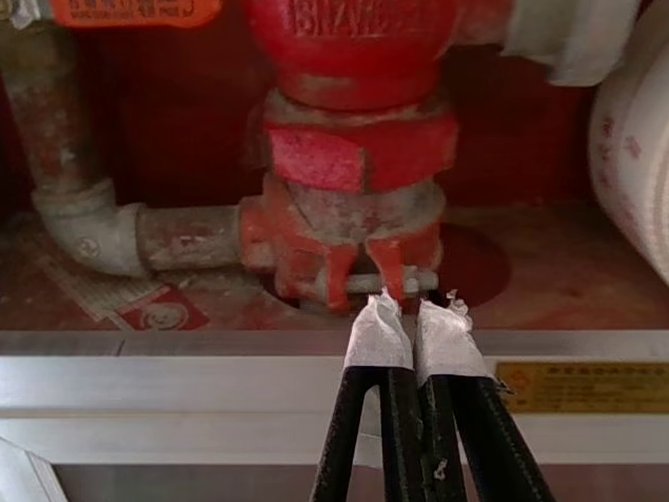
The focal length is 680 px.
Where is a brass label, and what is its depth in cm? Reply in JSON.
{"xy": [556, 386], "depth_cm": 31.6}
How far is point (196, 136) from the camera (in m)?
0.406
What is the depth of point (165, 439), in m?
0.346
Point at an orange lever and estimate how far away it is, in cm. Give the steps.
Position in the image: (177, 1)
Edges: (48, 3), (221, 3)
Size in pixels = 221 - 48 = 173 px
True size ~ 7.0 cm
Distance from the camera = focal length * true size / size in pixels = 680 * 7.0 / 173 = 27.5 cm
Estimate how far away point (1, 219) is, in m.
0.426
